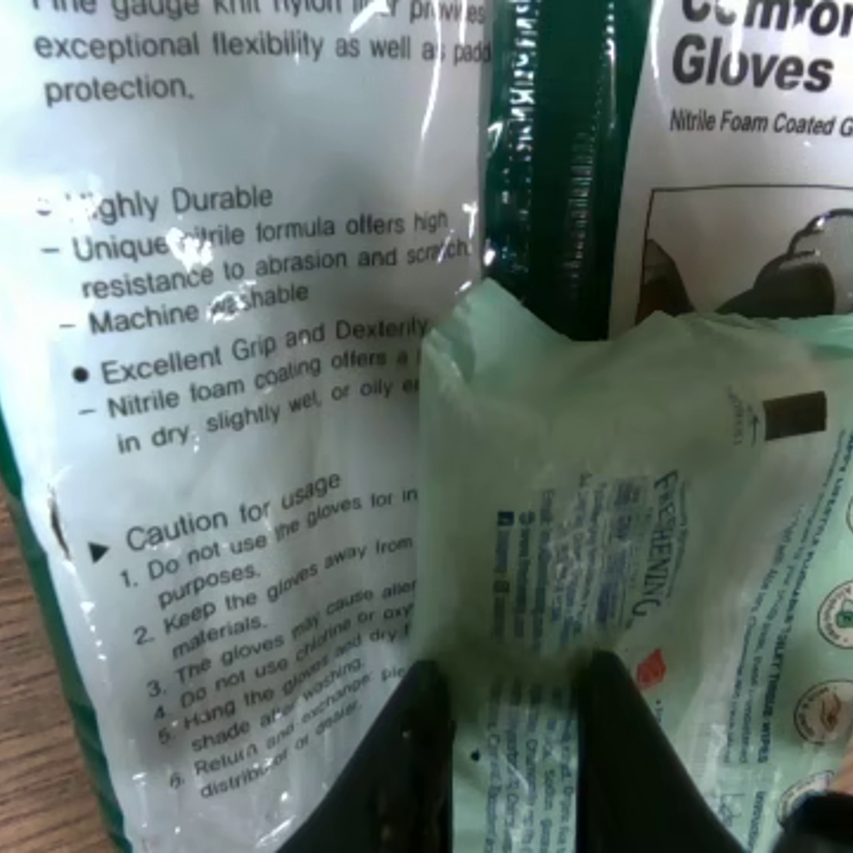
Input: How far must the end effector travel sideways and vertically to aim directly at the package at (669, 484)?
A: right by 0.7 inches / down by 1.0 inches
B: right by 0.7 inches / up by 1.0 inches
Output: B
Input: The package at (669, 484): still ahead of the fingertips after they advance 0.77 inches in the direction they face?
A: Yes
B: No
Output: B
Input: Horizontal and vertical move so the jaws point at the packet at (700, 117)?
A: right by 1.0 inches / up by 2.5 inches
B: left by 1.0 inches / up by 2.5 inches
C: left by 1.0 inches / down by 2.5 inches
D: right by 1.0 inches / down by 2.5 inches
Output: A
Input: How much farther forward along the tool axis is the packet at (700, 117) than the fingertips?
A: 0.9 inches
B: 2.4 inches
C: 1.4 inches
D: 4.1 inches
Output: C
